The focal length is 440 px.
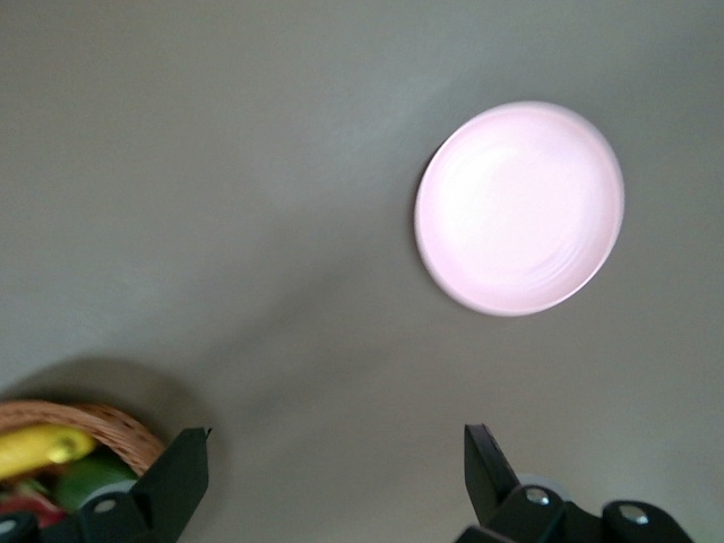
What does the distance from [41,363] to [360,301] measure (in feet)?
1.106

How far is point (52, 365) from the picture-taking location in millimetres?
451

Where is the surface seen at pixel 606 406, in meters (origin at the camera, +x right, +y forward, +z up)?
(0.270, 0.485, -0.149)

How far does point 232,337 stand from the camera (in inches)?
17.84

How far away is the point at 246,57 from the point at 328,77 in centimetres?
7.8

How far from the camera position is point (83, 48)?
1.294 feet

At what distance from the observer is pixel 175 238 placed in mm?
431

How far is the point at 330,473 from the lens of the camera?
1.597 feet

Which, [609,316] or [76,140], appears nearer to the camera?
[76,140]

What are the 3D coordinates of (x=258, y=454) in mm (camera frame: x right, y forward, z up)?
(-117, 479, -199)

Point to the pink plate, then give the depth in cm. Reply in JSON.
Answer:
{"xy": [519, 209], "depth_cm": 43.1}

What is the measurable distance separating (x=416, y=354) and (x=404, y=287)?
7.4 cm

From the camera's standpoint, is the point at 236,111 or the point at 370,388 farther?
the point at 370,388

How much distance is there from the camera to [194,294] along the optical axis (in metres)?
0.443

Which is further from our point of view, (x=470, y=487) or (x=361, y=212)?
(x=361, y=212)

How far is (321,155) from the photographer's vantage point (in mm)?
421

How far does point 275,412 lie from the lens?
18.52 inches

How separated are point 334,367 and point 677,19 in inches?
18.63
